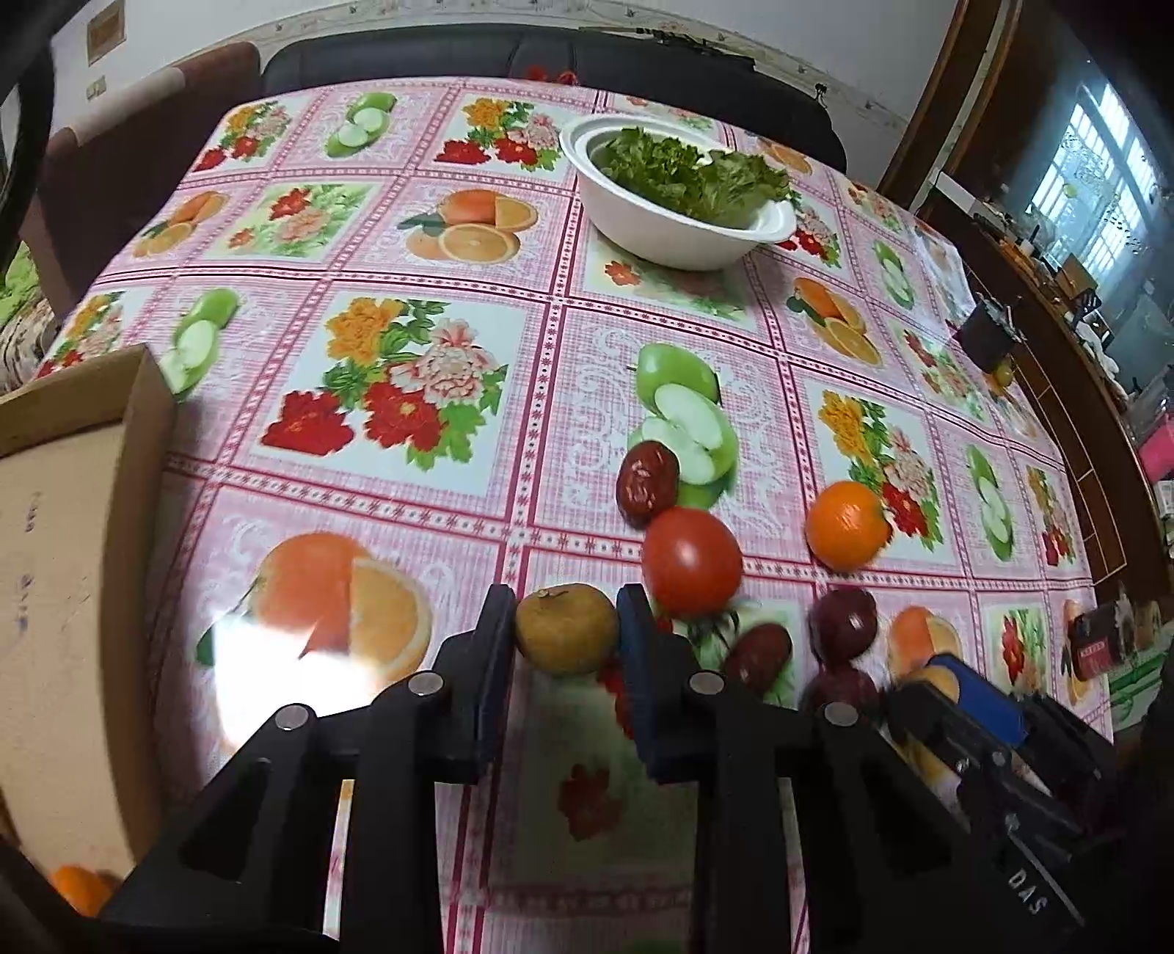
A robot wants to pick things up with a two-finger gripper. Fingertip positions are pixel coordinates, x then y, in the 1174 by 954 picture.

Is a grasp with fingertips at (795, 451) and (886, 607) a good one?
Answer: Yes

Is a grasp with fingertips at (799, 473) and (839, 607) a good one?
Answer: No

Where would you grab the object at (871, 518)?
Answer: [[776, 471], [885, 591]]

